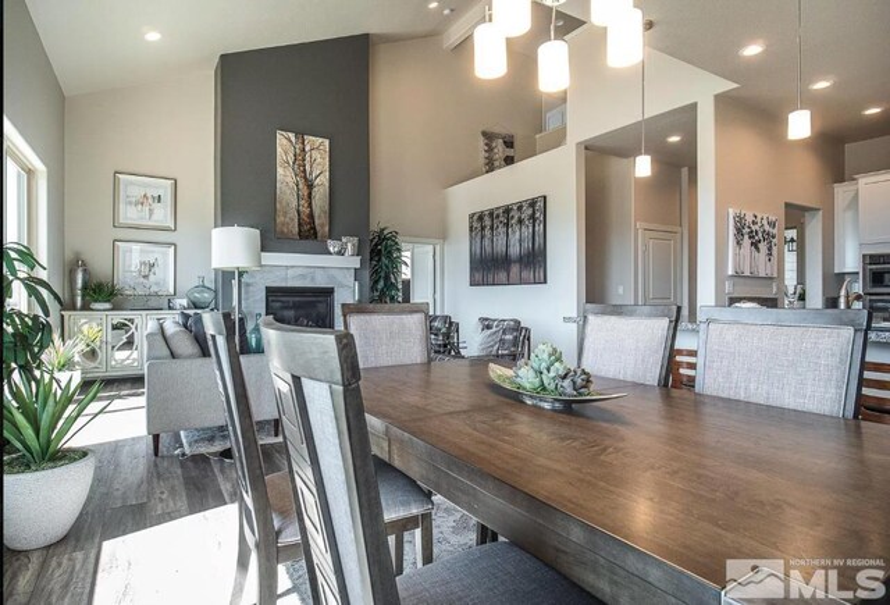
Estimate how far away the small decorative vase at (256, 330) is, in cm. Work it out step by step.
Opposite edges: (255, 313), (258, 353)
True size ~ 31.0 cm
Size in the image = sqrt((258 - 255)**2 + (353 - 313)**2) = 40 px
Focal length ~ 500 px
Distance from the camera = focal length * true size / size in the image = 500 * 31.0 / 40 = 387.5 cm
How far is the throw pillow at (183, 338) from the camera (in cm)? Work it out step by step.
Opposite edges: (171, 319), (189, 358)
True size ~ 29.9 cm
Size in the image = sqrt((189 - 171)**2 + (358 - 319)**2) = 43 px
Distance from the camera = focal length * true size / size in the image = 500 * 29.9 / 43 = 347.7 cm
